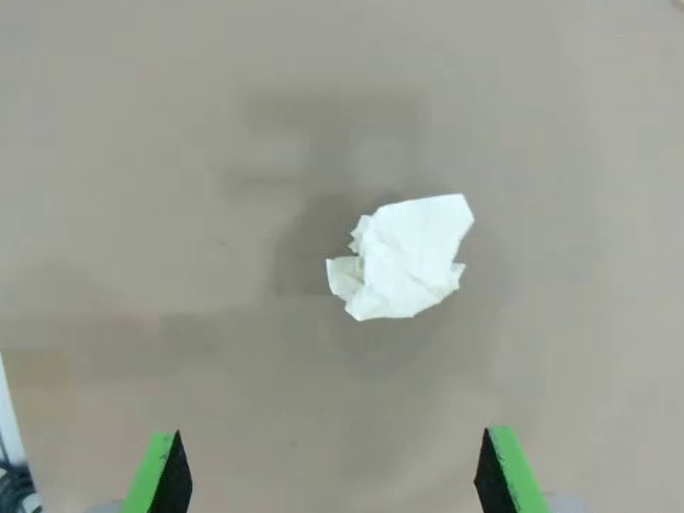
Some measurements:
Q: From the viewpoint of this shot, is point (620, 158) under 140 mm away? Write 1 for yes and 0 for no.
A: 0
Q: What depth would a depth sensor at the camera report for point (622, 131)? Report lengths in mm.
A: 234 mm.
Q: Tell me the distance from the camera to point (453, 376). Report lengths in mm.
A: 244 mm.
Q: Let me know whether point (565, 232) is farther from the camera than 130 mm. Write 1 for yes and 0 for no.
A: 1
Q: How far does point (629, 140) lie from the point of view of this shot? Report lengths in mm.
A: 234 mm.
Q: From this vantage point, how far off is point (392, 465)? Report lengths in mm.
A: 248 mm.
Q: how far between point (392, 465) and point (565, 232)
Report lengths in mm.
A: 146 mm.
